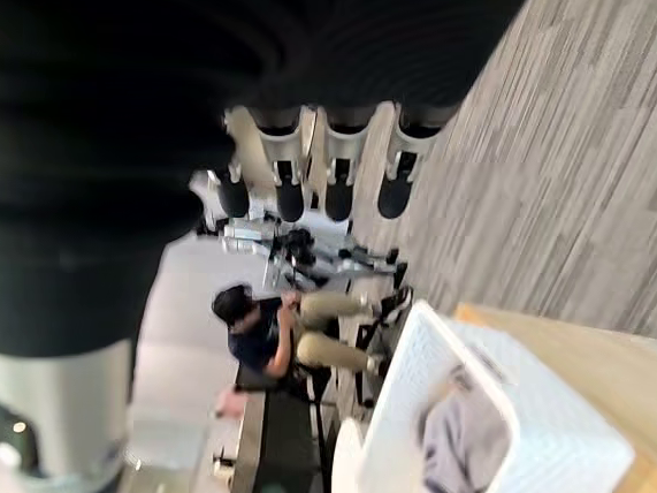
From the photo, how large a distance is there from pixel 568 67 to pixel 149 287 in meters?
1.372

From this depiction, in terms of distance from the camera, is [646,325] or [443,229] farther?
[443,229]

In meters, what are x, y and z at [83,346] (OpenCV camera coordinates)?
(-0.046, 0.018, 0.063)

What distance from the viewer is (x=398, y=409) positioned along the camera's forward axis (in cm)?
54.9

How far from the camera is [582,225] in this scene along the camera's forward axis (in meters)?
0.972

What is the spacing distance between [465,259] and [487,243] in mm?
134

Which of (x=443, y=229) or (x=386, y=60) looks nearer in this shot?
(x=386, y=60)

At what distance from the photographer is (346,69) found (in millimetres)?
76

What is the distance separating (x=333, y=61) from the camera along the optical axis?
0.073 metres

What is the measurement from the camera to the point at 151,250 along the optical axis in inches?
2.44

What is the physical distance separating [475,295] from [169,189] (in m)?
1.411

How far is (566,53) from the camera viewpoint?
1139mm

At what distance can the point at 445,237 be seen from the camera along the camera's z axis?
1.629m

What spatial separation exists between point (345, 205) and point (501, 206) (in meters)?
1.252

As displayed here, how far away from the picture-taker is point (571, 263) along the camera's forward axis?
980 mm

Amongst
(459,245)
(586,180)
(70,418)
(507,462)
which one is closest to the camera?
(70,418)

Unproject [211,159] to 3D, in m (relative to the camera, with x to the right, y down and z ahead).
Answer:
(-0.021, -0.015, 0.064)
